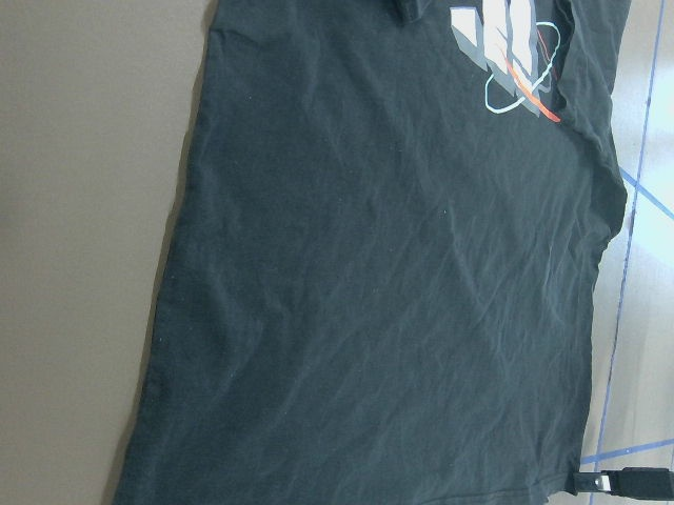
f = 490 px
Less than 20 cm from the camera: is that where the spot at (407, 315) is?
no
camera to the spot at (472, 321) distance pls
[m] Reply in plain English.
The distance from the camera to the spot at (472, 321) is 0.452 m.
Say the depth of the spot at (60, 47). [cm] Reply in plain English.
In camera coordinates, the spot at (60, 47) has a depth of 22.4 cm.
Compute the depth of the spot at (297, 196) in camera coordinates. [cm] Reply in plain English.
The camera is separated from the spot at (297, 196) by 31.5 cm.
